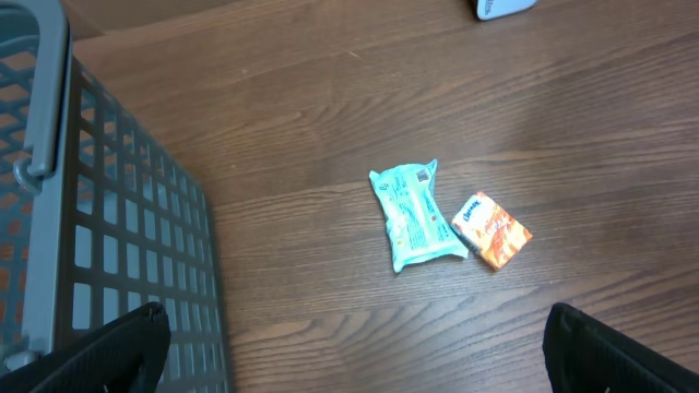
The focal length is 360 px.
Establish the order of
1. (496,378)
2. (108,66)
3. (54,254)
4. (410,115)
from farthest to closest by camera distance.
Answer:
(108,66) → (410,115) → (496,378) → (54,254)

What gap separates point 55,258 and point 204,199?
264 millimetres

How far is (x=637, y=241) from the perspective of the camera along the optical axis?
382 mm

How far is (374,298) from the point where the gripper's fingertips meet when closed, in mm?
322

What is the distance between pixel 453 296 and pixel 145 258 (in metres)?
0.304

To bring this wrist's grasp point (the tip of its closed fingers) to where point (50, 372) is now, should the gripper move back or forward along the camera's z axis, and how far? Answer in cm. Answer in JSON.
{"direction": "back", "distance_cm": 3.6}

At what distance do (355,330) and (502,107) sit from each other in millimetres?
335

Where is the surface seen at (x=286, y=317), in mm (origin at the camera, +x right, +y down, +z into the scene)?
(-75, 140, 413)

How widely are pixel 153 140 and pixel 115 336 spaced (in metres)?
0.315

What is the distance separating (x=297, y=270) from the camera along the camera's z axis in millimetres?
430

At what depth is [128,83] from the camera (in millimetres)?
583

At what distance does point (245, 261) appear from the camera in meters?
0.444

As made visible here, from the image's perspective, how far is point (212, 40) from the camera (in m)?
0.586

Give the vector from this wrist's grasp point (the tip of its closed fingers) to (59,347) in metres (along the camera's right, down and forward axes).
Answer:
(-0.137, 0.038, 0.071)

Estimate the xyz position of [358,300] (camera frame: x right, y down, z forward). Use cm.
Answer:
(0.9, 11.9, 40.7)

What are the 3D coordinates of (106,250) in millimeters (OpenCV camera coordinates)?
(-162, 35, 232)

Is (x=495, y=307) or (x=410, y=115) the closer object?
(x=495, y=307)

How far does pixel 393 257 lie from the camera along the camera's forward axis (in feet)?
1.309

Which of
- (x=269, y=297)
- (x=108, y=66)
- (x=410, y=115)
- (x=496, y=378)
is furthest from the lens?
(x=108, y=66)

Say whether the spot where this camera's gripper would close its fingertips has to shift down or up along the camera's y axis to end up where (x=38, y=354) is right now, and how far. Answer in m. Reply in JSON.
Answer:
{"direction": "down", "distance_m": 0.038}

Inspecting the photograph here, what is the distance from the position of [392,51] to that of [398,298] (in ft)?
1.147

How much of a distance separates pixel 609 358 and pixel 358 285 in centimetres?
35.4

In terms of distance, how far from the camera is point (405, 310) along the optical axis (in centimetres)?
39.5

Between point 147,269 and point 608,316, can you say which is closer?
point 147,269

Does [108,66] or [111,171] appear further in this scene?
[108,66]

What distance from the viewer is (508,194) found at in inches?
16.57

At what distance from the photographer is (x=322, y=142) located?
19.12 inches
